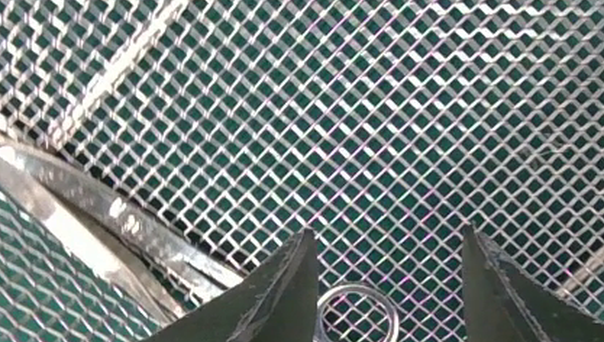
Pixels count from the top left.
How far into the scene is pixel (491, 265), counting from the camera in m?
0.110 metres
How far into the scene is pixel (248, 213), counting from the camera in m?
0.205 metres
How far into the scene is pixel (241, 99), counting from the camera in m?
0.196 metres
How far into the scene is pixel (358, 234), counting from the camera in m?
0.204 metres
